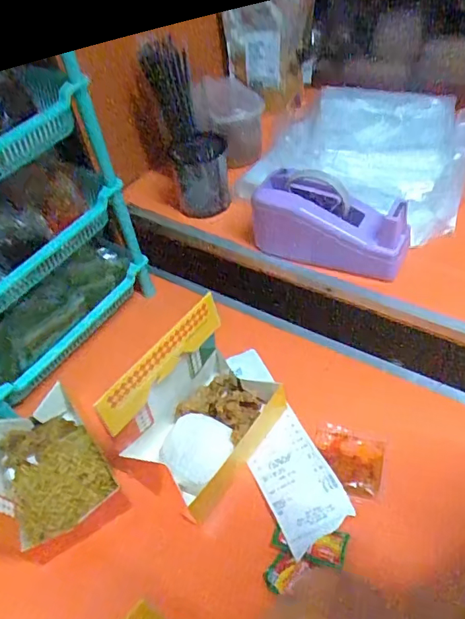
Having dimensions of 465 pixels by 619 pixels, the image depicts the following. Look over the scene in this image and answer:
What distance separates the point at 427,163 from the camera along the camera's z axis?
733 millimetres

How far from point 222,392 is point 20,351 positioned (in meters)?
0.28

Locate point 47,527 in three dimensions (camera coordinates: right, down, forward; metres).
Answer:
(-0.200, 0.236, 0.532)

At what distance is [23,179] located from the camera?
607 mm

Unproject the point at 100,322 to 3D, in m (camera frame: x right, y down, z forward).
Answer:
(-0.196, 0.019, 0.734)

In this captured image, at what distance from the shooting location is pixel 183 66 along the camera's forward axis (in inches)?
26.63

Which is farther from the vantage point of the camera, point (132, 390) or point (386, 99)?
point (386, 99)

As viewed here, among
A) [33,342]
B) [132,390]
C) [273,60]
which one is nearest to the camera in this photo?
[132,390]

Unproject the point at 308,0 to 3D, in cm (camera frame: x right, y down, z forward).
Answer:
(12.3, -49.8, 79.2)

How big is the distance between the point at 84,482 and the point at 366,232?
17.24 inches

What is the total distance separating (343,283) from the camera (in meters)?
0.62

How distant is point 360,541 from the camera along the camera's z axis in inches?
19.90

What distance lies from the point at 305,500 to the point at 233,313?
11.69 inches

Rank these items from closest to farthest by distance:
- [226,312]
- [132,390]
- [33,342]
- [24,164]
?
[132,390] → [24,164] → [33,342] → [226,312]

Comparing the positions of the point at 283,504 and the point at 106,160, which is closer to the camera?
the point at 283,504

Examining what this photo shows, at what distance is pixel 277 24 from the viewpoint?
0.90 meters

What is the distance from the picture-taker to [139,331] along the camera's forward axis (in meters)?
0.77

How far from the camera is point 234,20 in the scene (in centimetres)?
83.6

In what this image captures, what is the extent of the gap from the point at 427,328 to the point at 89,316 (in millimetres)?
459

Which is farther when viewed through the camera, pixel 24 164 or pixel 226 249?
pixel 226 249

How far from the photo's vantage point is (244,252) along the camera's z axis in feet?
2.25

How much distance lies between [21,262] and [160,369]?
26.0 centimetres

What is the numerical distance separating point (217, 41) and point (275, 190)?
40.7cm
